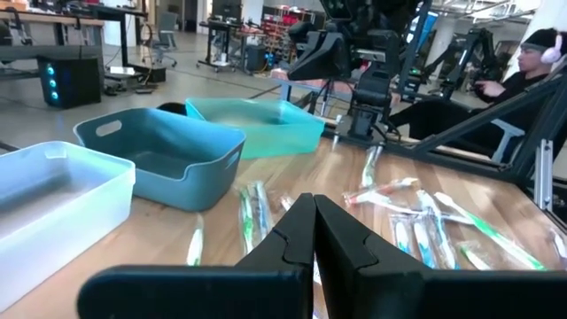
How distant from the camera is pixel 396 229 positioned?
408mm

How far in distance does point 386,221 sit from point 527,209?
329mm

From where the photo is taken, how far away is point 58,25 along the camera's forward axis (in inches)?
128.18

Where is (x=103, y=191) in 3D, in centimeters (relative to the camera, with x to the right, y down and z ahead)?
(-18.5, 3.0, 28.9)

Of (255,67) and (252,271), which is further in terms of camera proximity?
(255,67)

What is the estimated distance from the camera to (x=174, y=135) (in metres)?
0.482

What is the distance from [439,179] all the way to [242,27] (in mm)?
4981

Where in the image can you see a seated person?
(523,66)

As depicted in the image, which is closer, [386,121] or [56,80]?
[386,121]

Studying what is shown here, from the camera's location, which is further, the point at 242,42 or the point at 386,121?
the point at 242,42

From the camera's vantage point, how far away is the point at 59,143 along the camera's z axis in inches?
13.72

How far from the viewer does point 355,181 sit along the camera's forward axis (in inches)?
21.26

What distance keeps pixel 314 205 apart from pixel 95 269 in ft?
0.917

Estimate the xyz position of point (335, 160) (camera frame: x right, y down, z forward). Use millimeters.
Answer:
(107, -2, 615)

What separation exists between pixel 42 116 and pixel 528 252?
3.587 metres

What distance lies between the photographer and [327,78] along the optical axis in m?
0.386

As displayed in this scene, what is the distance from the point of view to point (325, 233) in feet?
0.264

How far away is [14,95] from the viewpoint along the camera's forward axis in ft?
10.151
